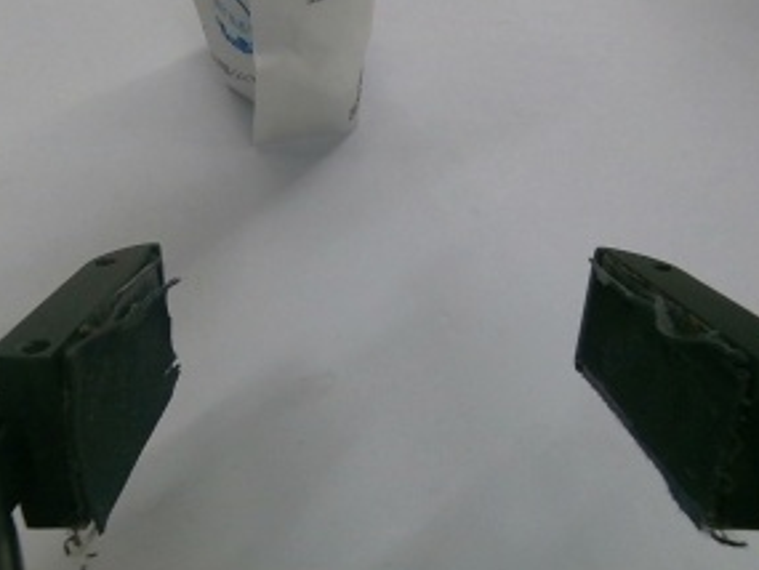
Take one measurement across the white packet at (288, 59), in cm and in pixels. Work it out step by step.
Physical size: about 4.3 cm
Edges: (214, 59), (363, 59)
Apparent size = 363 - 214 = 149 px
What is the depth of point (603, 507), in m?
0.134
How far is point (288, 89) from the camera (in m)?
0.154
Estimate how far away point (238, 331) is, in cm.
14.3
